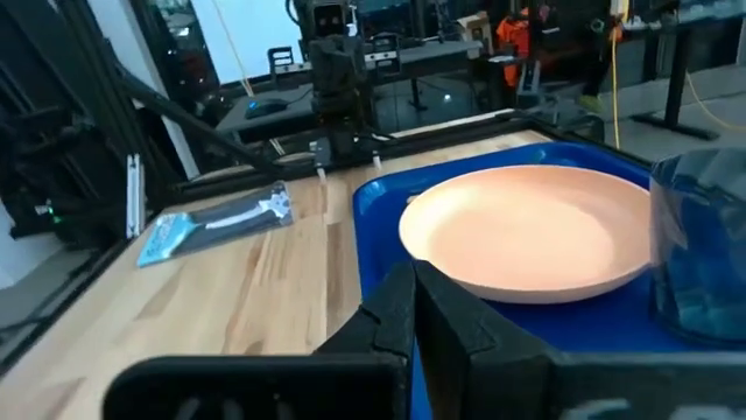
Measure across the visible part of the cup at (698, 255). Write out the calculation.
Physical size ≈ 12.7 cm
Edges: (698, 151), (698, 340)
Size in pixels = 340 - 151 = 189 px
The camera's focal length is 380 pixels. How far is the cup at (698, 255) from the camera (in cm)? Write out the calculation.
Depth = focal length × physical size / size in pixels = 380 × 12.7 / 189 = 25.5 cm
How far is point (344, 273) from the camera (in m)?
0.41
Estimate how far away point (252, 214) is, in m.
0.59
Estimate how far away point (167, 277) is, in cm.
47.0
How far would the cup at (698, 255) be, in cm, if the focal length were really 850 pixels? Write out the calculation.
Depth = focal length × physical size / size in pixels = 850 × 12.7 / 189 = 57.1 cm
